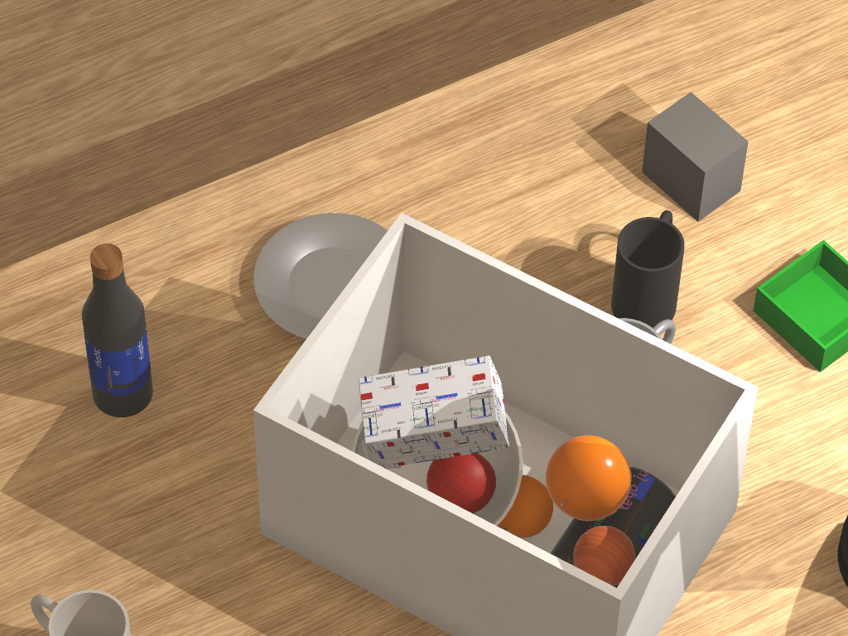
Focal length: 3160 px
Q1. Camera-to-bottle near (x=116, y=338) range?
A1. Approximately 3.01m.

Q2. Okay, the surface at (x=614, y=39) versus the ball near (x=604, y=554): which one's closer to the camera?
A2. The ball near (x=604, y=554).

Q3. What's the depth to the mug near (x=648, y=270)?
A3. Approximately 3.10m.

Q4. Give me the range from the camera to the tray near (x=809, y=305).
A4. Approximately 3.20m.

